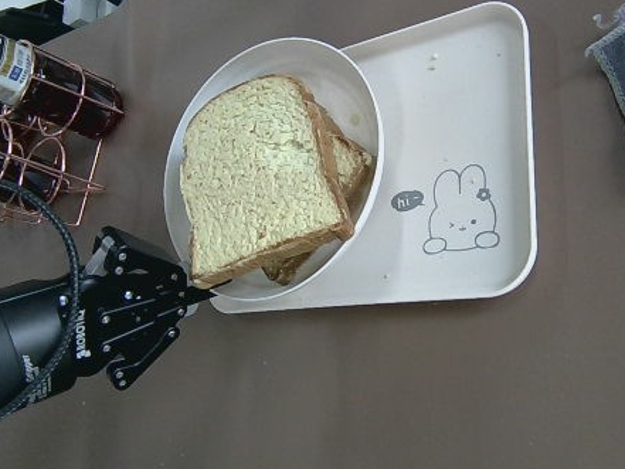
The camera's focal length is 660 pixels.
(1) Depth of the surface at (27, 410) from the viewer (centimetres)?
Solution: 75.9
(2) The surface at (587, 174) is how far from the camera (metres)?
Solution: 0.412
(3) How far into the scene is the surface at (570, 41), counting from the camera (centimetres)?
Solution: 44.0
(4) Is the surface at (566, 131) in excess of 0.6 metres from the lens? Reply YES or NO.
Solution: NO
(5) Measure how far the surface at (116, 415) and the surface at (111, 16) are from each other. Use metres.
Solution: 0.490
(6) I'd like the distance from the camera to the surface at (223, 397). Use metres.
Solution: 0.576
